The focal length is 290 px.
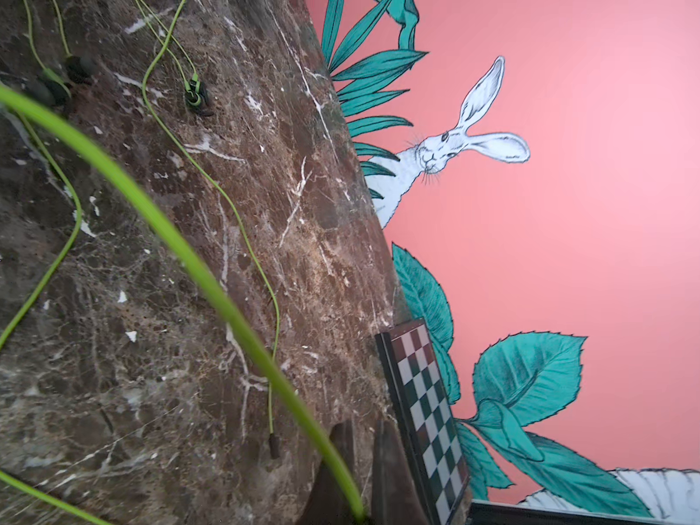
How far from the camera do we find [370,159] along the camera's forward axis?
63.4 centimetres

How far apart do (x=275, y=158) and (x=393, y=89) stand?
317 mm

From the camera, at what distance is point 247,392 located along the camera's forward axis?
0.923 ft

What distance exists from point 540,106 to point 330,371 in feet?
1.63

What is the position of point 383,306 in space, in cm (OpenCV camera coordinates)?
(6.0, 7.3, 51.4)

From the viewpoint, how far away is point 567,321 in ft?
1.58

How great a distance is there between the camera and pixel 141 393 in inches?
8.65

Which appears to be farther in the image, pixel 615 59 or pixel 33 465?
pixel 615 59

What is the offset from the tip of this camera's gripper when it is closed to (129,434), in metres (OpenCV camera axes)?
(-0.158, 0.059, 0.114)

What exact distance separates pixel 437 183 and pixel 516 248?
181mm

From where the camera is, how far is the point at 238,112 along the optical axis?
381mm

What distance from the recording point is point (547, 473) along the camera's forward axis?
522 mm

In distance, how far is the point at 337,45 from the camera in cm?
63.4

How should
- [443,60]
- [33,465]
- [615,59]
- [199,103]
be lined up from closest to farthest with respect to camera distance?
[33,465]
[199,103]
[615,59]
[443,60]

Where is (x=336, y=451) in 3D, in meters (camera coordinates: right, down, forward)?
(-0.004, 0.048, 0.079)

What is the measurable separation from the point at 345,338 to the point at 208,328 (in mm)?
192

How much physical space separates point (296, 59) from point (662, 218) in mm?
614

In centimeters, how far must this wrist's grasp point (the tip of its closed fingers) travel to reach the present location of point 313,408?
26.5

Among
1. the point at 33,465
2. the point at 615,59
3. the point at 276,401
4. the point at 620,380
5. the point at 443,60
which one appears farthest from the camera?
the point at 443,60

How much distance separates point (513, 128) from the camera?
1.604 ft

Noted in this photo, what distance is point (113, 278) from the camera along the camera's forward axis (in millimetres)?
228

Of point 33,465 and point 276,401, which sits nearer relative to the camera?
point 33,465

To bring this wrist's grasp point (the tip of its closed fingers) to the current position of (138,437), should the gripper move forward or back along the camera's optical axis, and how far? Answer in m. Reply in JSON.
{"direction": "forward", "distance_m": 0.117}

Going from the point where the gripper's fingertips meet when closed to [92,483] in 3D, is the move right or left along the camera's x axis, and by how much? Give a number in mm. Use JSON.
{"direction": "left", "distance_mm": 165}

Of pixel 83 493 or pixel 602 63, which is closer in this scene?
pixel 83 493

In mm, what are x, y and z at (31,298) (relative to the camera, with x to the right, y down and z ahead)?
(-197, 21, 188)

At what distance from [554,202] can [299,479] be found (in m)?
0.52
